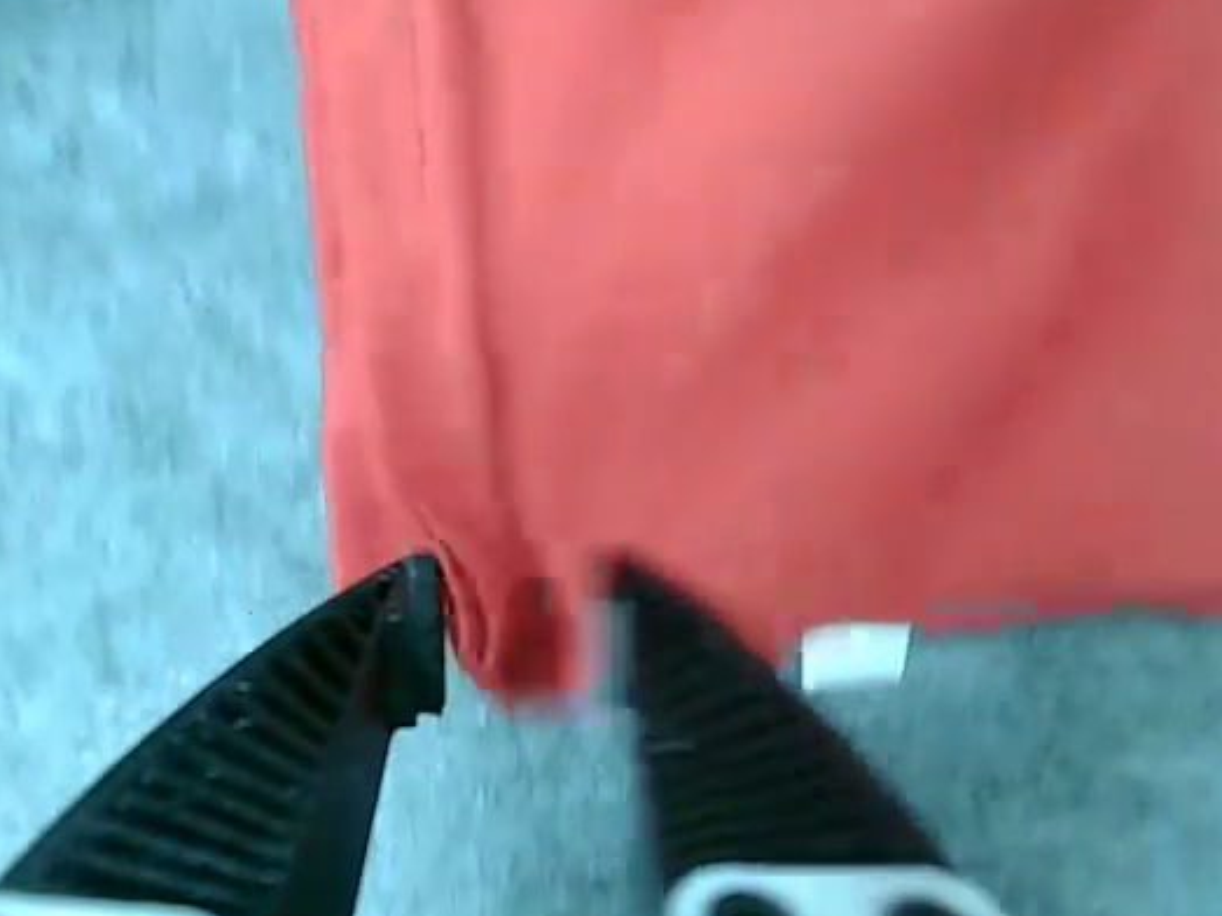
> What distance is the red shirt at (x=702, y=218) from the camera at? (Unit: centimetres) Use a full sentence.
The estimated depth of the red shirt at (x=702, y=218) from the camera is 15.2 cm.
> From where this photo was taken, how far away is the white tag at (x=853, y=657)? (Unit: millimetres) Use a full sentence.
From the lens, the white tag at (x=853, y=657) is about 157 mm away.
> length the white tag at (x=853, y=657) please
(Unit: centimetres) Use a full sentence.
The longest visible dimension of the white tag at (x=853, y=657) is 1.6 cm.
